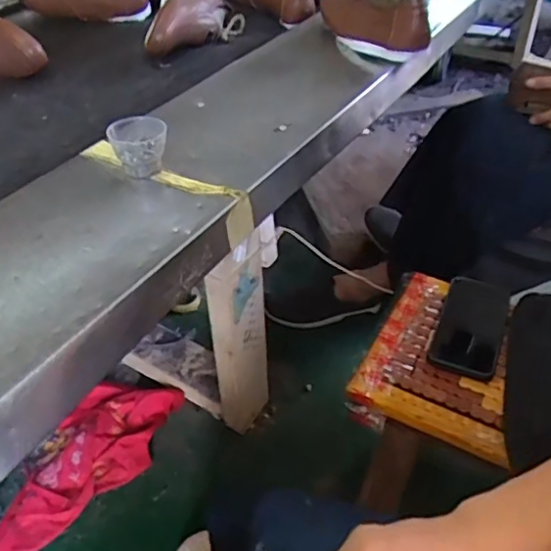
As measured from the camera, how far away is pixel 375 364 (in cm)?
74.6

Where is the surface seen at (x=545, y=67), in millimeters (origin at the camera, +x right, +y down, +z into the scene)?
(466, -361, 1001)

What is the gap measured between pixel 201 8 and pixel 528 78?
0.587 m

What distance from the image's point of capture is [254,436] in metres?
1.206

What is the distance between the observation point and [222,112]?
0.755 meters

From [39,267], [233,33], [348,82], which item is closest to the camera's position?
[39,267]

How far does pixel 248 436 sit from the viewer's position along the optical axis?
120.1cm

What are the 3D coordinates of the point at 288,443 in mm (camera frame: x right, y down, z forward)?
(24, 339, 1212)

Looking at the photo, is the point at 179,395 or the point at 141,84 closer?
the point at 141,84

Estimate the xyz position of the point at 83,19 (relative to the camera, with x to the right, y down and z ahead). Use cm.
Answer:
(-41.4, -55.2, 120.0)

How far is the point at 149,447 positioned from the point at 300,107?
744 millimetres

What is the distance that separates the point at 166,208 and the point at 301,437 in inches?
29.92

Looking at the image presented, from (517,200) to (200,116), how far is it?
53.1cm

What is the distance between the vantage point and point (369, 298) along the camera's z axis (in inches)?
54.36

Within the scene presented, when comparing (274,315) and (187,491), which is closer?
(187,491)

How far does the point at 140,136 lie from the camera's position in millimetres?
629

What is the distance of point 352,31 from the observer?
0.949 meters

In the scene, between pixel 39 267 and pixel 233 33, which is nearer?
pixel 39 267

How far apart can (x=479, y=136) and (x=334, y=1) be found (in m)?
0.366

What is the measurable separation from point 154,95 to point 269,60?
0.195 meters

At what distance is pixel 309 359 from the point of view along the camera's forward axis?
4.368ft

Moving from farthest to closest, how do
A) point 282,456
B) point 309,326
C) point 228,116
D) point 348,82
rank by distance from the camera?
point 309,326, point 282,456, point 348,82, point 228,116

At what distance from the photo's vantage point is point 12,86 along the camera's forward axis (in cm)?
92.7
